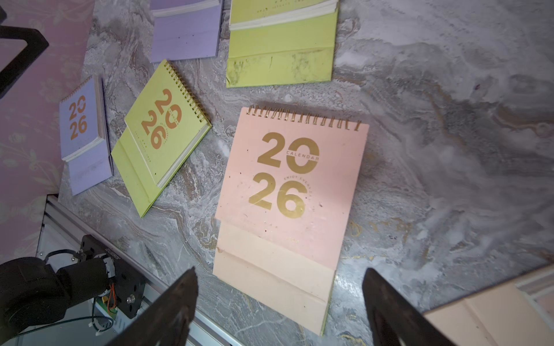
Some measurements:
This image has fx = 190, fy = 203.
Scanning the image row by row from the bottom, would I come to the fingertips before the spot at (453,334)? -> no
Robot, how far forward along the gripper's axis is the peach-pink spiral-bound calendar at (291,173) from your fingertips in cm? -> 12.2 centimeters
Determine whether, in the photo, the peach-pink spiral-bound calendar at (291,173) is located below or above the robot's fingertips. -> above
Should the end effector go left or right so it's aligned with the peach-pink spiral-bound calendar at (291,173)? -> right
